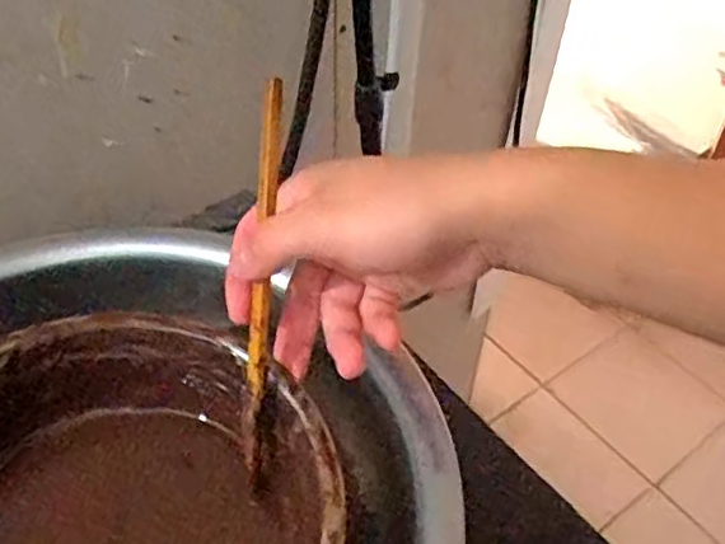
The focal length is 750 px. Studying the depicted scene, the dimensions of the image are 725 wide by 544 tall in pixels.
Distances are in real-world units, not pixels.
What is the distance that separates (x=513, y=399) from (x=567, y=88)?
76.5 centimetres

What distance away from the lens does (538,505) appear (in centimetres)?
44.4

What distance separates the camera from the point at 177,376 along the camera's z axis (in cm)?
37.0

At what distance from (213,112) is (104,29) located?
0.113 meters

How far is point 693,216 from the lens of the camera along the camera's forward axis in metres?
0.292

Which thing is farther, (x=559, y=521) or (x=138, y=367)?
(x=559, y=521)

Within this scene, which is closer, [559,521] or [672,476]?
[559,521]

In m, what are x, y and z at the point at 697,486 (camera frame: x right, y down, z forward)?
(0.671, 0.429, 1.502)

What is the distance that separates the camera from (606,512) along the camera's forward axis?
156.0cm

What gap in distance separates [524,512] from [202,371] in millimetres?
210

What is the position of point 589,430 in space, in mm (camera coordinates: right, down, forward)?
(485, 338, 1601)

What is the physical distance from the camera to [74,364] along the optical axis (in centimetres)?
36.4

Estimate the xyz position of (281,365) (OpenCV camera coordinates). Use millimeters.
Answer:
(-38, 44, 350)

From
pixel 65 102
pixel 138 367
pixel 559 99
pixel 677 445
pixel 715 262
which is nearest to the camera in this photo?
pixel 715 262

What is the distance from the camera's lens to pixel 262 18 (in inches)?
23.73

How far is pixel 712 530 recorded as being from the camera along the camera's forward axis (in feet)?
4.825

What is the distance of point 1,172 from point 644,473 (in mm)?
1405

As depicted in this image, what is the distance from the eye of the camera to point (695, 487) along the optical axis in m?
1.504

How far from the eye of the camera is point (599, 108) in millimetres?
1831

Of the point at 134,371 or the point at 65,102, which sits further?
the point at 65,102

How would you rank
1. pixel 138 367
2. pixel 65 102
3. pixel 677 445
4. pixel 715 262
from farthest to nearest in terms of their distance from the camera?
pixel 677 445, pixel 65 102, pixel 138 367, pixel 715 262

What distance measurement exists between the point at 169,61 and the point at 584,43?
1321 millimetres

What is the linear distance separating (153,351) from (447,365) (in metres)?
1.327
